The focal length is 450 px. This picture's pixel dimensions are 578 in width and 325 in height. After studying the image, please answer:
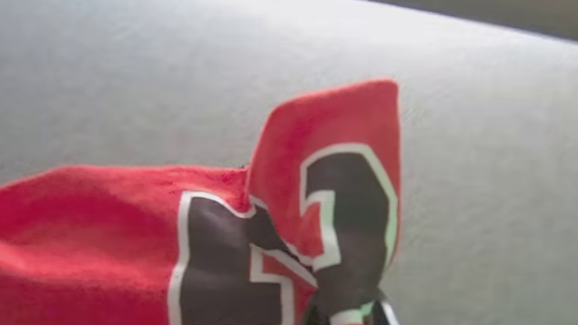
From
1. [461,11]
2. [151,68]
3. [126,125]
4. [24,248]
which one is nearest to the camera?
[24,248]

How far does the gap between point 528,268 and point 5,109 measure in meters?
0.256

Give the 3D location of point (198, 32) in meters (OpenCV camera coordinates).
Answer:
(-0.055, -0.080, 0.301)

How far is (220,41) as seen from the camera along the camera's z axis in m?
0.291

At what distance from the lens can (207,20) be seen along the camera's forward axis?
0.316 metres

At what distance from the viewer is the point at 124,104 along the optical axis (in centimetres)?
24.4

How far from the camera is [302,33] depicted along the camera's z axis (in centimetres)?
30.2

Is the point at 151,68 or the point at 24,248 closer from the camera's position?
the point at 24,248

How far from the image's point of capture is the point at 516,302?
0.151 m

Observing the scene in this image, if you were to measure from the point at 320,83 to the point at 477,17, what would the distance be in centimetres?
32.4

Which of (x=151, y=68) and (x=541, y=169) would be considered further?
(x=151, y=68)

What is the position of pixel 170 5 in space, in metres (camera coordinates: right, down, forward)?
(-0.079, -0.106, 0.335)

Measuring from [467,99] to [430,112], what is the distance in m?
0.027

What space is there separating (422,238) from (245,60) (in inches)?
6.04

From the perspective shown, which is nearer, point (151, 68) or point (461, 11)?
point (151, 68)

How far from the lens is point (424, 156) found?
0.208 metres

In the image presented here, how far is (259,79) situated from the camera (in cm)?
25.7

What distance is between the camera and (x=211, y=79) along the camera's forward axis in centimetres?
25.8

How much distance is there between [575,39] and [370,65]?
0.324 meters

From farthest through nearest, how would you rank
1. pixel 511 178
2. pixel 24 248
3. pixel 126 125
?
pixel 126 125, pixel 511 178, pixel 24 248

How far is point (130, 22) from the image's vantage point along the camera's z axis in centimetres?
31.3

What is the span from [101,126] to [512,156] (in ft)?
0.647

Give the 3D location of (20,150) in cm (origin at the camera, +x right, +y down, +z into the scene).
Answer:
(-12.2, -0.5, 22.1)
